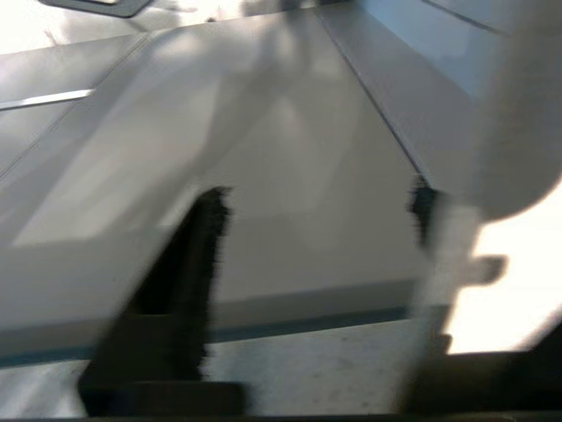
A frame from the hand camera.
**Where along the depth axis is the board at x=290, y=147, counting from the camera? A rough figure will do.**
11 in

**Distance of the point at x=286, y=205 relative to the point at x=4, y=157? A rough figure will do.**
11 in

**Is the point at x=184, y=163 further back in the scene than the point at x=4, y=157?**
no

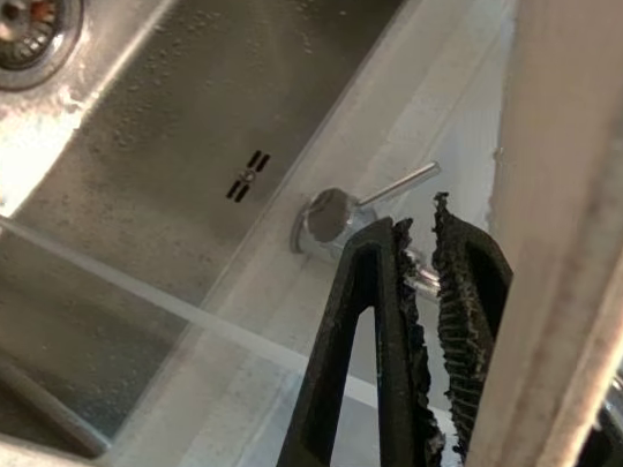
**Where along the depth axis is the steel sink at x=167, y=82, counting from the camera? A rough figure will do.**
27 in

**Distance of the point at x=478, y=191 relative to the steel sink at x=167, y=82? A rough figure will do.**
12 in

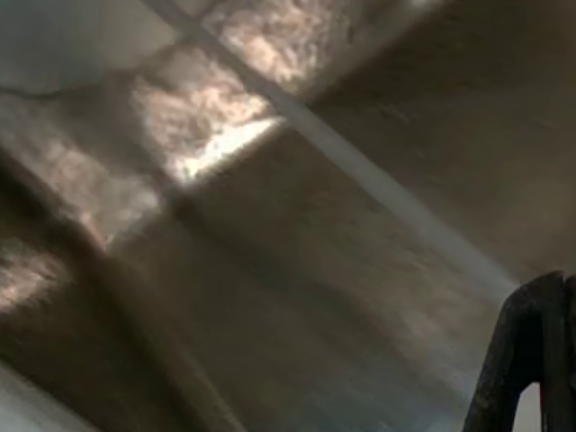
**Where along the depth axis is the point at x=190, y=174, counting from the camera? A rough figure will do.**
20 in

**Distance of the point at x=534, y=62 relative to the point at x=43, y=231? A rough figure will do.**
10 in

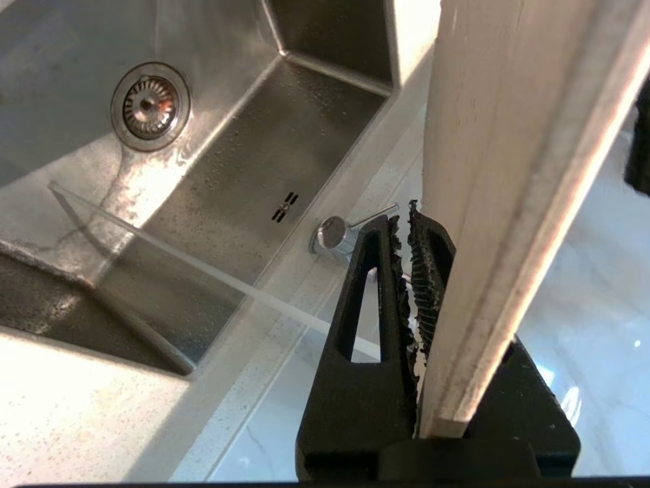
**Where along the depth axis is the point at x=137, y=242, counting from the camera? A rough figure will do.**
25 in

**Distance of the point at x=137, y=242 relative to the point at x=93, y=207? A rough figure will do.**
3 in

